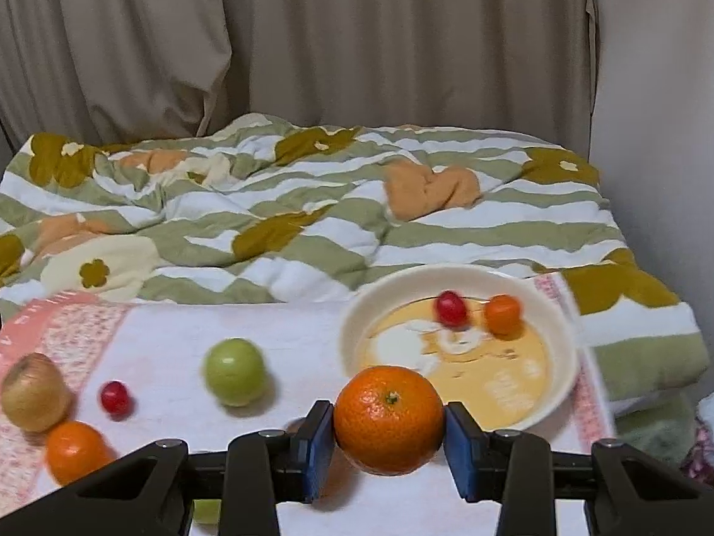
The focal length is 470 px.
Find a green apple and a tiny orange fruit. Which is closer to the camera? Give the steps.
Green apple: pixel (234, 372), depth ≈ 35.3 cm
Tiny orange fruit: pixel (504, 315), depth ≈ 40.5 cm
Depths: 35.3 < 40.5
Closer to the camera: green apple
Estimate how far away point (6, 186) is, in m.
0.979
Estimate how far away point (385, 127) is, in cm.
149.9
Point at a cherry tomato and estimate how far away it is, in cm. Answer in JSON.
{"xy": [116, 397], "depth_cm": 35.7}
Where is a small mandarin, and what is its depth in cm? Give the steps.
Location: (389, 427)
Edges: (332, 420), (445, 420)
Size in the image = 445 − 332 = 113 px
Real size ≈ 3.2 cm
Depth = focal length × real size ÷ size in the image = 470 × 3.2 ÷ 113 = 13.3 cm
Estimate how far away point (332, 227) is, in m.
0.847
